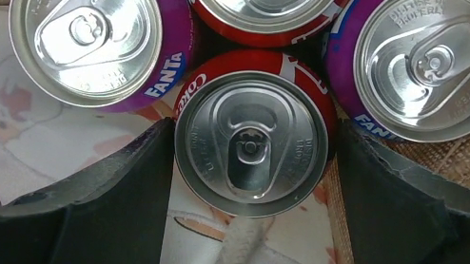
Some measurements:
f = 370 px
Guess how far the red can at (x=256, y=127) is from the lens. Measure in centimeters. about 13 cm
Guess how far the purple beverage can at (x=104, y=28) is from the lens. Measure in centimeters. about 12 cm
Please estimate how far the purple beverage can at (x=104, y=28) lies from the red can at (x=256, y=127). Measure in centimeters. about 6 cm
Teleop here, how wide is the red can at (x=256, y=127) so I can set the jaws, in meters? about 0.06 m
